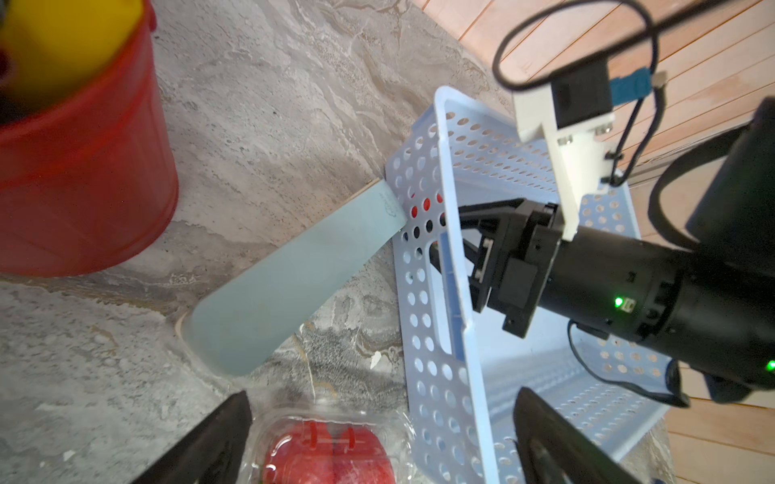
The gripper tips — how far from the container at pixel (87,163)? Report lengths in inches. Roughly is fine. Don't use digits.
four inches

